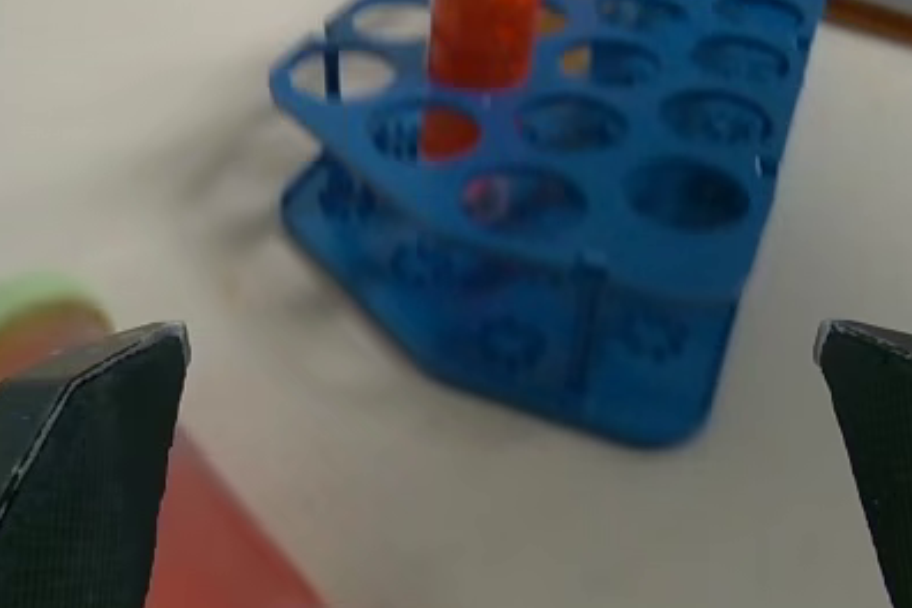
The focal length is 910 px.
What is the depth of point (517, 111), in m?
0.229
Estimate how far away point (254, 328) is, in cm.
22.9
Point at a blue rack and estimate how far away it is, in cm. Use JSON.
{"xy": [558, 270], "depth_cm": 18.6}
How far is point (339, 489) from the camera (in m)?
0.192
